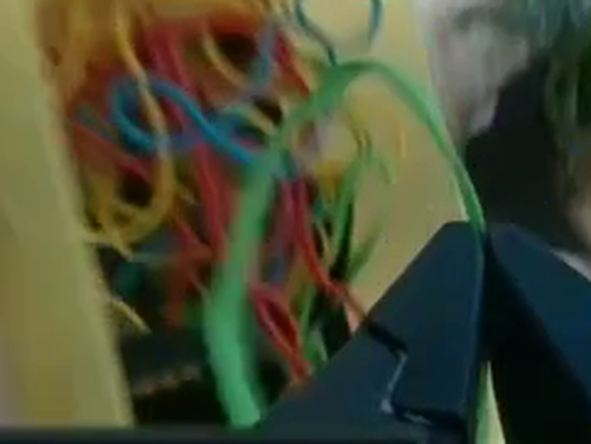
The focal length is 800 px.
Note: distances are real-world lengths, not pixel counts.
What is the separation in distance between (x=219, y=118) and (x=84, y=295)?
0.237ft

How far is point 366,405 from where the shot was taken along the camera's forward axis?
0.061m

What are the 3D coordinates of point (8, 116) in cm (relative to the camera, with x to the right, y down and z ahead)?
(-6.4, -2.5, 19.1)

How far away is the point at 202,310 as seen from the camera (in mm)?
229

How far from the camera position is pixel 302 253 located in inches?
9.58

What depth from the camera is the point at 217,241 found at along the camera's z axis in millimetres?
226

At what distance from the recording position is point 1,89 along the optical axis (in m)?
0.192

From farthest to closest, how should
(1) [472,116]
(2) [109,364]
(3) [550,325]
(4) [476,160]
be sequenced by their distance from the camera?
1. (1) [472,116]
2. (4) [476,160]
3. (2) [109,364]
4. (3) [550,325]

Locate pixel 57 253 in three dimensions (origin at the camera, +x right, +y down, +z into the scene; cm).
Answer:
(-5.0, 0.6, 18.3)

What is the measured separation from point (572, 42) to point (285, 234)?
0.144 meters

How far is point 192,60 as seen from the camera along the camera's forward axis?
0.783 ft

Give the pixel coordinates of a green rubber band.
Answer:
(234, 298)

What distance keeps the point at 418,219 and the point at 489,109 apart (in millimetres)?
104

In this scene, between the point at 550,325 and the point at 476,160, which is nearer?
the point at 550,325

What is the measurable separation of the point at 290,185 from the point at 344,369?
174 mm

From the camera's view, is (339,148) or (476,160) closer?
(339,148)

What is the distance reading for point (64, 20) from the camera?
0.234m

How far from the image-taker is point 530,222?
1.081ft
